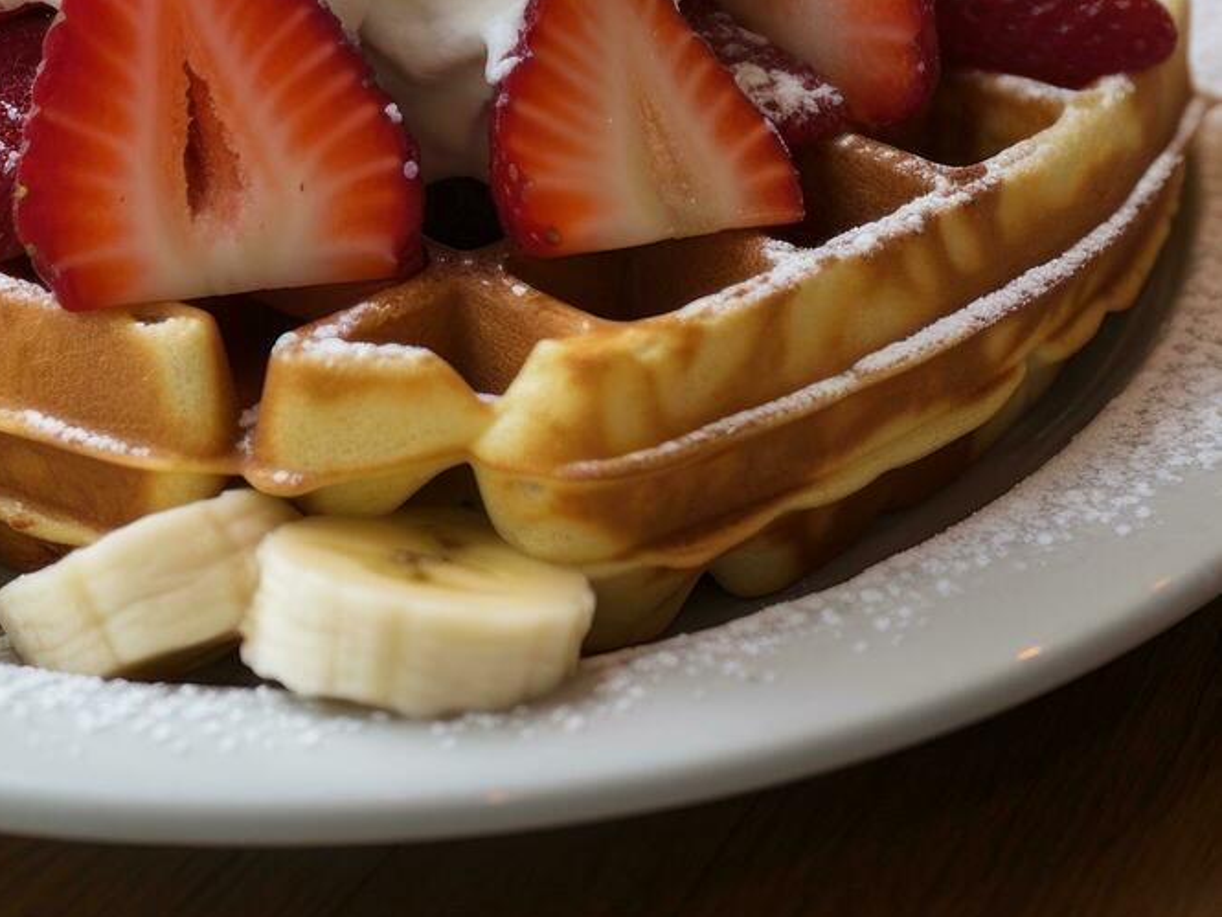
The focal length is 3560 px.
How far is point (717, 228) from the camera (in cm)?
37.8
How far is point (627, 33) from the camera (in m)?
0.376
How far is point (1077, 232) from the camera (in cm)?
39.8
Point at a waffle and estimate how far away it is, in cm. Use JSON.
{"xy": [441, 353], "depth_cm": 37.6}
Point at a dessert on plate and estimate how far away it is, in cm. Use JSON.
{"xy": [346, 0], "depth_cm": 38.4}
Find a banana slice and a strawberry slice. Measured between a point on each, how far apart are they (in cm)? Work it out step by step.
Banana slice: pixel (414, 612), depth ≈ 33.3 cm
Strawberry slice: pixel (206, 114), depth ≈ 36.7 cm
Difference in the image plane ≈ 5.0 cm
Depth difference = 36.7 - 33.3 = 3.4 cm
Straight-line distance = √(difference in the image plane² + depth difference²) = √(5.0² + 3.4²) = 6.0 cm
